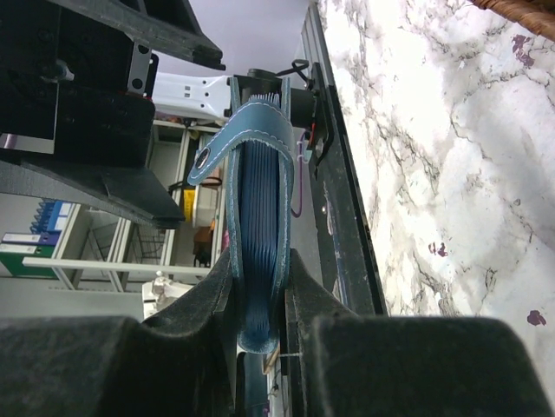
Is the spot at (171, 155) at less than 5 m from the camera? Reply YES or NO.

YES

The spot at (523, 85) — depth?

Estimated at 0.186 m.

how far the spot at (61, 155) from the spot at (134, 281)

Roughly 2.519 m in a straight line.

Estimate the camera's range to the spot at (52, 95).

About 0.183 m.

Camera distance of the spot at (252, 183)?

It's about 0.114 m away.

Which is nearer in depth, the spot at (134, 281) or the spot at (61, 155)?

I'd say the spot at (61, 155).

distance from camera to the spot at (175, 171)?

Roughly 2.761 m from the viewpoint.

